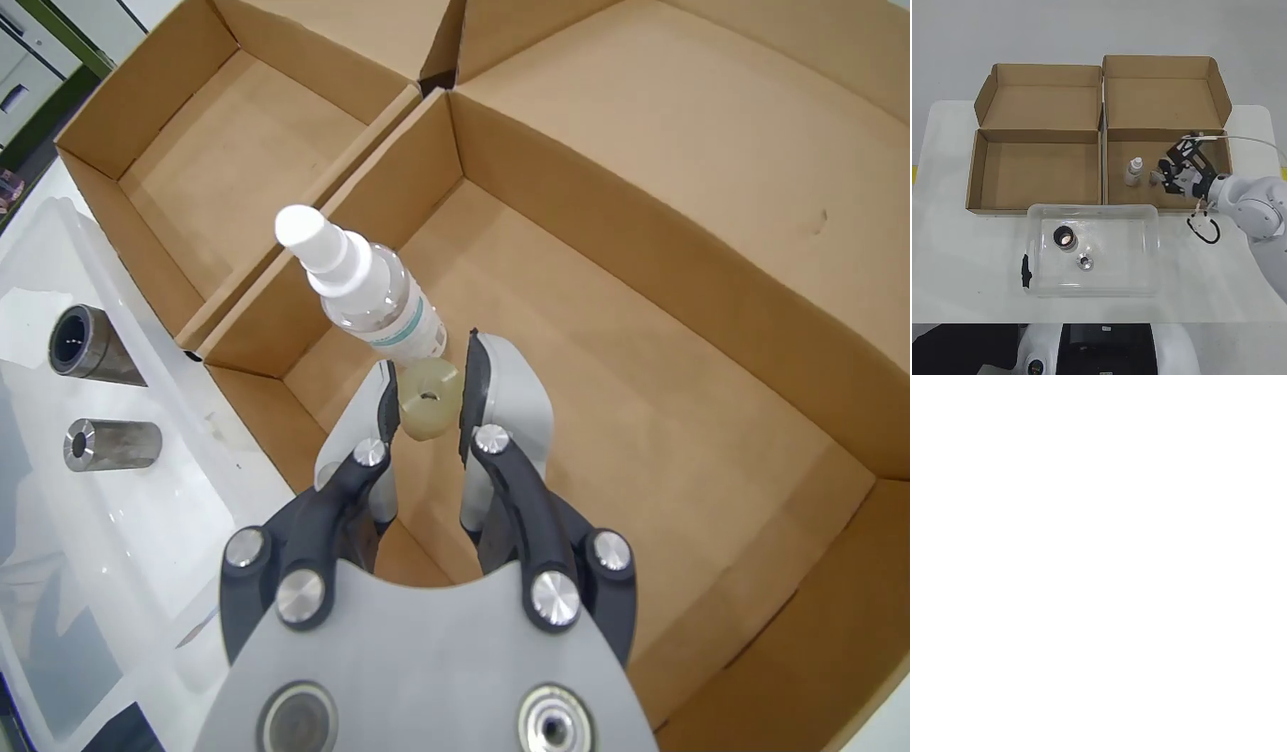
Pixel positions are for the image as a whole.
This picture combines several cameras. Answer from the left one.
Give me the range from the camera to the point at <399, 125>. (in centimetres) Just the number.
19.0
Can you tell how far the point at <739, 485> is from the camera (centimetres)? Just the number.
17.0
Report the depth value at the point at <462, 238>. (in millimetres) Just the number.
238
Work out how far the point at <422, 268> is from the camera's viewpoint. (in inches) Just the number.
9.5
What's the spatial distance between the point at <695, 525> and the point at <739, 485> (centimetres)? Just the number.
3.2
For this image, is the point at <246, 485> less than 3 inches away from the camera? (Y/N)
N
